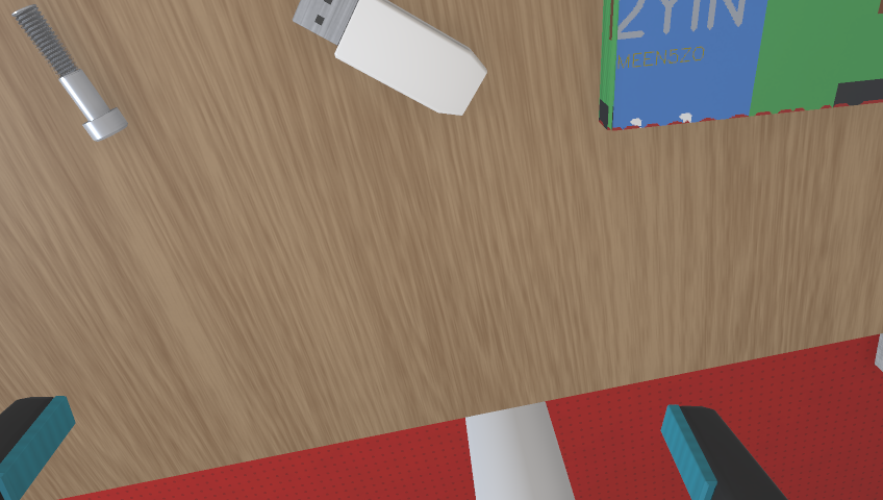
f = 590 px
[request] What is the distance that the fingertips are from the bolt?
[reply] 4.3 inches
[request] Exercise: find the lateral displacement from the fingertips to the plug.
[reply] right by 0.1 inches
[request] How far is it from the fingertips to point 452,28?
[reply] 3.8 inches
[request] gripper pushed 1 inch where it points... still short of point 663,365?
[reply] yes
[request] left shift needed to align gripper with point 663,365?
[reply] no
[request] Left or right: which way must the jaws travel to line up with point 289,213?
[reply] left
[request] how far forward must the claw go to be level with the plug
[reply] 2.7 inches
